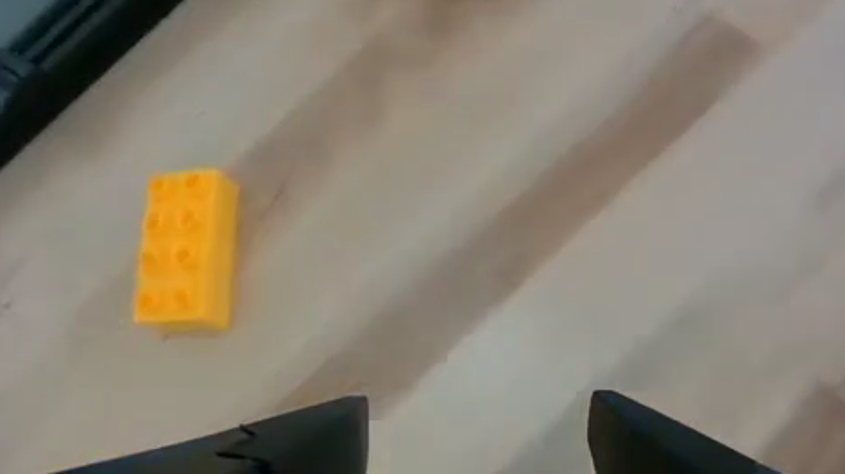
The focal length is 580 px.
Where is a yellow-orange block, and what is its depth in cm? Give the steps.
Position in the image: (187, 260)
Edges: (181, 327), (192, 170)
Apparent size = sqrt((192 - 181)^2 + (327 - 170)^2) = 157 px
Actual size ≈ 6.8 cm
Depth = focal length * actual size / apparent size = 580 * 6.8 / 157 = 25.1 cm
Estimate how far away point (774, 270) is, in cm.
21.1
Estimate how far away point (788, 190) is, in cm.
21.6
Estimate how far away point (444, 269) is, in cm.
23.8
